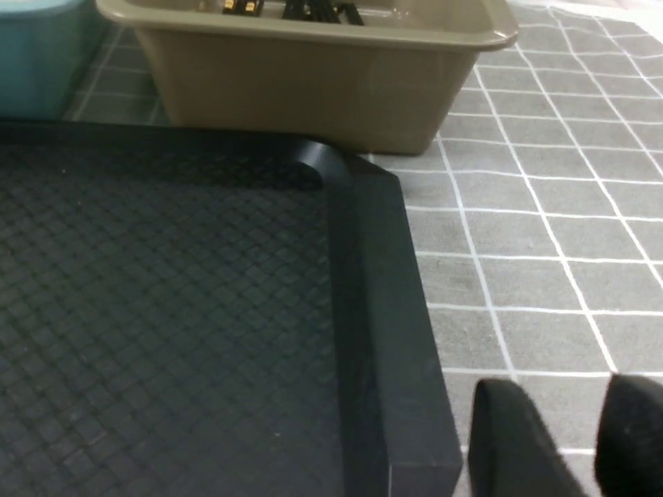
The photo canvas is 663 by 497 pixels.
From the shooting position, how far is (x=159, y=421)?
23.3 cm

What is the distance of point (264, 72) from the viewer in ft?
1.133

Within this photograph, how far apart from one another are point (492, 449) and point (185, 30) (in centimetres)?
28.4

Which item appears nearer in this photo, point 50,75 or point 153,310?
point 153,310

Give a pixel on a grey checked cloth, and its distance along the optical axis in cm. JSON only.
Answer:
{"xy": [604, 228], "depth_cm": 35.4}

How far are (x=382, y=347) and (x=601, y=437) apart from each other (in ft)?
0.456

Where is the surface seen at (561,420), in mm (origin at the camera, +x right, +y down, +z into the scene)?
(94, 70, 255)

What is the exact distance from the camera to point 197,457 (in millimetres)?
224

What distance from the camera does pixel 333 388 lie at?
0.253 meters

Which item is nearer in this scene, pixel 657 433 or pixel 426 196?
pixel 657 433

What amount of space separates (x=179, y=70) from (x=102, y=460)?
214 mm

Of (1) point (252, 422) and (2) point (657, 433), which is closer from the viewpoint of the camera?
(2) point (657, 433)

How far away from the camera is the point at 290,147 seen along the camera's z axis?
0.368 m

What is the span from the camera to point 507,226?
350mm

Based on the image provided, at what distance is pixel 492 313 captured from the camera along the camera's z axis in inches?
11.74

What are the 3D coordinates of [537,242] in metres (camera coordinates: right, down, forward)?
(0.112, -0.003, 0.340)

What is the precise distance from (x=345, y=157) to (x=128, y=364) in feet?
0.539

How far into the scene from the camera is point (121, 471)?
21.8 centimetres
